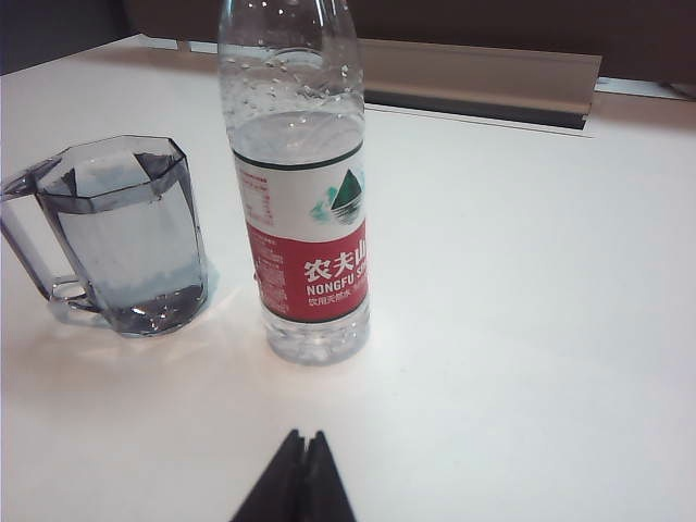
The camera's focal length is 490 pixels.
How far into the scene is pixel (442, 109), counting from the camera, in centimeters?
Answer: 60.7 centimeters
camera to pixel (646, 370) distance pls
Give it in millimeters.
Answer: 269 millimeters
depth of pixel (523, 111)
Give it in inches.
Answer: 23.1 inches
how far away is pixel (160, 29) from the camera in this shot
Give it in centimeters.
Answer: 89.7 centimeters
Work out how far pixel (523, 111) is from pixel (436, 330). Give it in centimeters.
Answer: 39.0 centimeters
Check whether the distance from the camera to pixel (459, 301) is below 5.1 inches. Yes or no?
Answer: No
